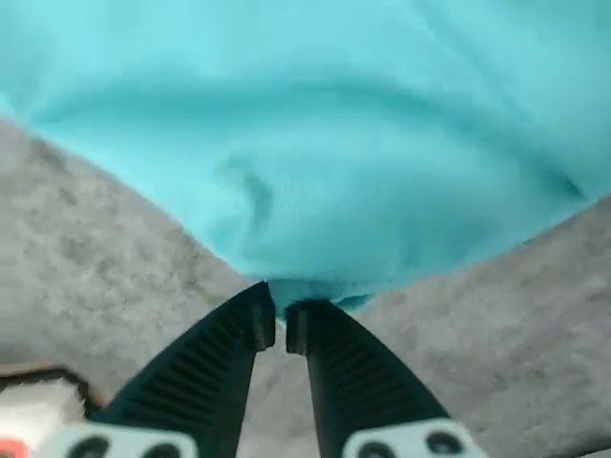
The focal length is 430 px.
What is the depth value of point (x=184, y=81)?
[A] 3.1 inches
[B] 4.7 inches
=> B
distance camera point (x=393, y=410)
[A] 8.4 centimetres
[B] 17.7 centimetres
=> A
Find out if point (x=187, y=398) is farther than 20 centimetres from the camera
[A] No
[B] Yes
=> A
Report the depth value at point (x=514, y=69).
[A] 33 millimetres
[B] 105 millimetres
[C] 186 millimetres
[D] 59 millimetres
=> B
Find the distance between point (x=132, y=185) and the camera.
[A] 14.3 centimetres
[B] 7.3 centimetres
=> A
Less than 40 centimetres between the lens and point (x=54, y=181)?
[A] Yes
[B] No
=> A
